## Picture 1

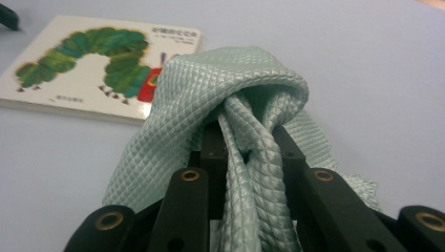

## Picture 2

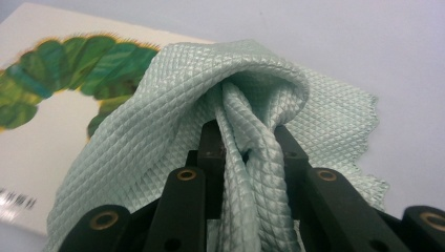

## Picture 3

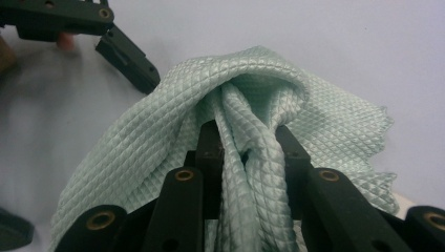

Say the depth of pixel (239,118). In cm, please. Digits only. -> 8.3
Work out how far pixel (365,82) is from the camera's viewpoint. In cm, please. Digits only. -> 15.3
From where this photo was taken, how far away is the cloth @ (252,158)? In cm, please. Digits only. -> 7.8
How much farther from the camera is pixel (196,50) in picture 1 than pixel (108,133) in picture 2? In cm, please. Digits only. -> 16.9
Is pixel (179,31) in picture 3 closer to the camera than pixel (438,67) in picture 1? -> yes
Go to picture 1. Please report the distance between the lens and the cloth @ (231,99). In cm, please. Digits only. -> 8.9
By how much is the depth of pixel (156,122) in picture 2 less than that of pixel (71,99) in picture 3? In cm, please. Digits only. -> 6.6
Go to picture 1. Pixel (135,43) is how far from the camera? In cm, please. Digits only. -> 24.5
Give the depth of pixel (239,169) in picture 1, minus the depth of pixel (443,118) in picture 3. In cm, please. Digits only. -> -6.4
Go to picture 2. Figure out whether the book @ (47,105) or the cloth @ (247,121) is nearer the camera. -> cloth
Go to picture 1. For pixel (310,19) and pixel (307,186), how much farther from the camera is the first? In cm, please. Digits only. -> 21.4
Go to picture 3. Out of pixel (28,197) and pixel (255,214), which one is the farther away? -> pixel (28,197)
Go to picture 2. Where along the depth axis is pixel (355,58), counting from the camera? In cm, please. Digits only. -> 15.6
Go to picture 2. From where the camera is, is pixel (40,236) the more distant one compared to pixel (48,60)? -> no
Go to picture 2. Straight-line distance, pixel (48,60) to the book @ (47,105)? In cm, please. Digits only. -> 3.3
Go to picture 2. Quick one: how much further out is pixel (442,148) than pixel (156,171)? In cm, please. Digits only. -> 3.2
